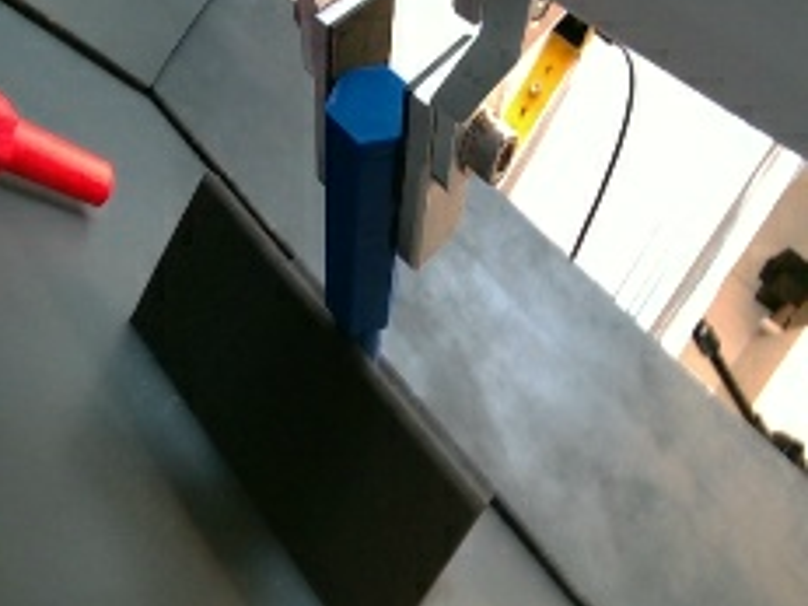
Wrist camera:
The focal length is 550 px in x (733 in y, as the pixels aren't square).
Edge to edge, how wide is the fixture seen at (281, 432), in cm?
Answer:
5.1 cm
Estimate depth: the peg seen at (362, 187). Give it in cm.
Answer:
12.6 cm
